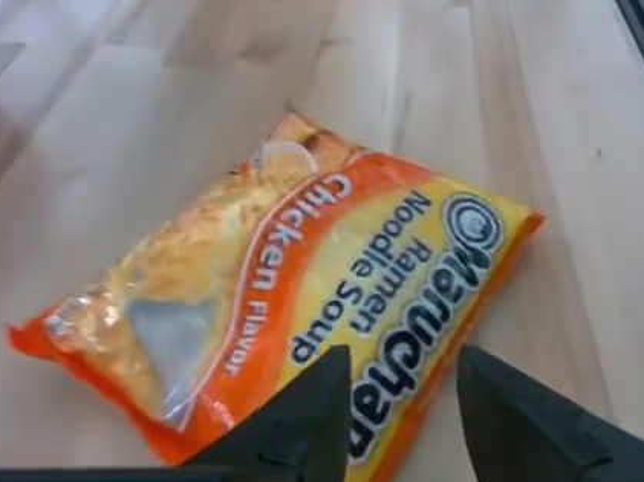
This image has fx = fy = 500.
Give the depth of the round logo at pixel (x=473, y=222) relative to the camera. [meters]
Somewhere near 0.170m.

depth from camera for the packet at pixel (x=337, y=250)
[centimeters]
The packet at pixel (x=337, y=250) sits about 15.8cm away.

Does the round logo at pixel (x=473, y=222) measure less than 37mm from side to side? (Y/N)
Y

